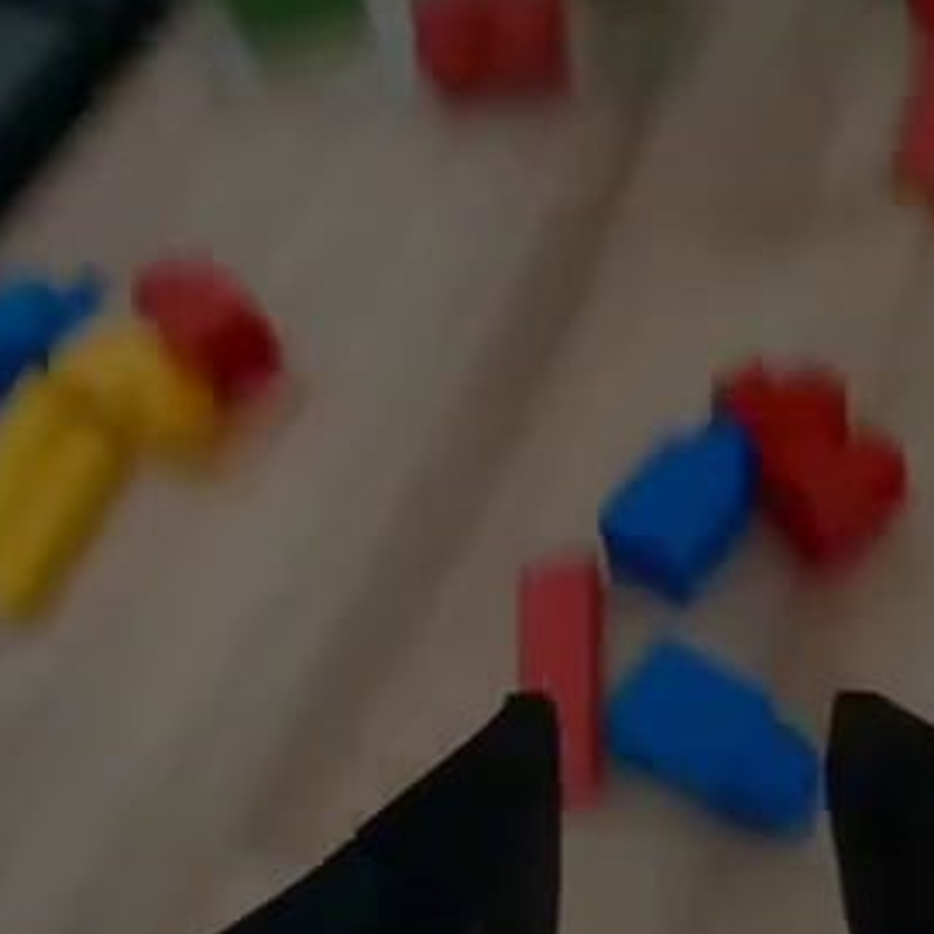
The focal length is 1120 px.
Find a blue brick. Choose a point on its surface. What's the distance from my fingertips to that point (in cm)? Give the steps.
Where the fingertips would meet: pixel (708, 753), depth: about 11.0 cm
Blue brick: pixel (678, 513), depth: about 33.7 cm
Ahead = object depth - fingertip depth = 33.7 - 11.0 = 22.7 cm
Right of the fingertips: about 1.2 cm
Down from the fingertips: about -3.3 cm
Distance = sqrt(ahead^2 + right^2 + down^2) = sqrt(22.7^2 + 1.2^2 + (-3.3)^2) = 23.0 cm
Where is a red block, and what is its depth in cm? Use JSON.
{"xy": [564, 585], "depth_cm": 35.1}
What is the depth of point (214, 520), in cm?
39.8
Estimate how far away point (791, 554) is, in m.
0.362
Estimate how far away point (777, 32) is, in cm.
48.4
